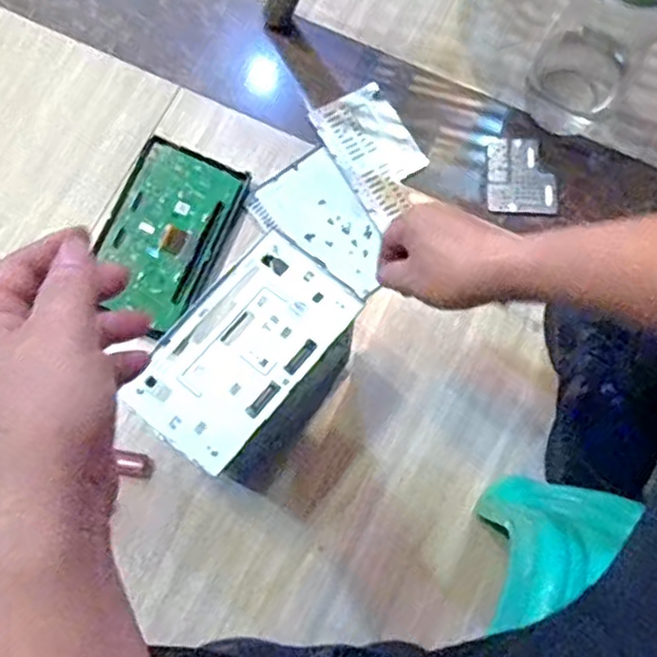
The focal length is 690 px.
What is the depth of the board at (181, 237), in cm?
76.2
